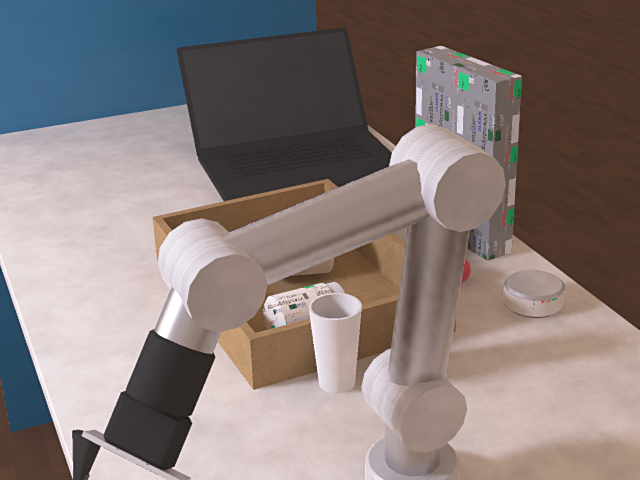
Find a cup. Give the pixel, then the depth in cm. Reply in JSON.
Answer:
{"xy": [336, 339], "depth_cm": 132.7}

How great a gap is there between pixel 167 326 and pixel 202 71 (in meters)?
1.141

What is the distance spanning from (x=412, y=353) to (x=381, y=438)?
0.217 m

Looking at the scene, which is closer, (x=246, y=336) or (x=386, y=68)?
(x=246, y=336)

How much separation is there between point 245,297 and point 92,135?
1.267 meters

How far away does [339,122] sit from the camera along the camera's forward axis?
2.140 meters

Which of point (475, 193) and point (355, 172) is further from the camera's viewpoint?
point (355, 172)

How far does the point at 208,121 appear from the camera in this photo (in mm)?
2074

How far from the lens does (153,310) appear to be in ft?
5.147

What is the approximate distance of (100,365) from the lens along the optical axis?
4.737 ft

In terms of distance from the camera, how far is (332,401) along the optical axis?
1.357 m

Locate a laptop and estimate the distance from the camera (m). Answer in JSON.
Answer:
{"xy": [278, 112], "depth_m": 2.112}

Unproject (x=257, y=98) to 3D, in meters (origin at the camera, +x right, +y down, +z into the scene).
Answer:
(-0.121, -0.274, 2.106)

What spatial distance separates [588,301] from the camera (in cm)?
155.7

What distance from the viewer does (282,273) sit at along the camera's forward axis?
103.3 cm

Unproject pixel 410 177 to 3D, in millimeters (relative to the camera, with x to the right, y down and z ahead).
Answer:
(86, -59, 1030)

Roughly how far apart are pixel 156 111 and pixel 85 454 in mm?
1356

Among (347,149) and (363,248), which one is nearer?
(363,248)

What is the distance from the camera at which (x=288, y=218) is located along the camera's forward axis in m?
1.029
